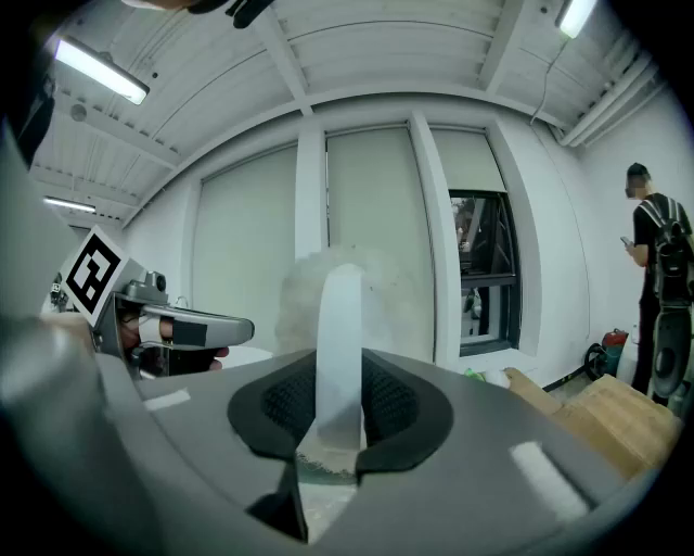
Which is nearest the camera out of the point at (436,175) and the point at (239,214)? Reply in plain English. Pretty sure it's the point at (436,175).
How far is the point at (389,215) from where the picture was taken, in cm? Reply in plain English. That's 121.0 centimeters.
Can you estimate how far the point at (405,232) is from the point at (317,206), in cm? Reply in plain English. It's about 68.7 centimeters.
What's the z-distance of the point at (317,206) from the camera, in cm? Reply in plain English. The depth is 115.5 centimeters.
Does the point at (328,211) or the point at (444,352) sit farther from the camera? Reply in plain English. The point at (328,211) is more distant.
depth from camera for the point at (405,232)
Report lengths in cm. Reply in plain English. 118.5 centimeters from the camera.
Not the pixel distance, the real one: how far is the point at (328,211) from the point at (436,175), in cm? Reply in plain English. I'd say 87.4 centimeters.
